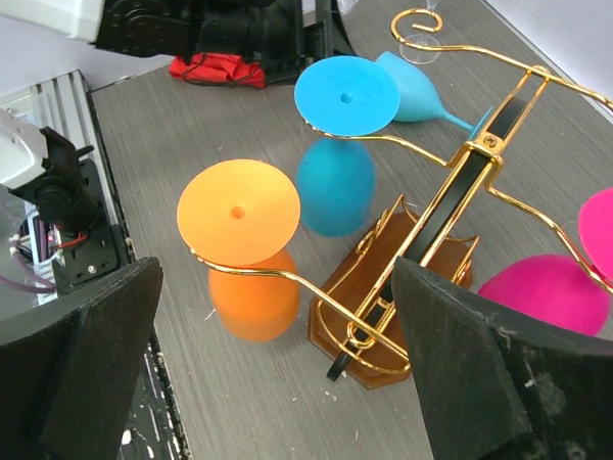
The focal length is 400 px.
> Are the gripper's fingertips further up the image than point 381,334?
yes
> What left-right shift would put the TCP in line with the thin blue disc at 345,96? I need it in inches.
2.0 inches to the right
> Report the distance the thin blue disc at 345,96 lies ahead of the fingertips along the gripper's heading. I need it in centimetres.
17.4 centimetres
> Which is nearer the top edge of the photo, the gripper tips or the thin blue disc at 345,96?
the thin blue disc at 345,96
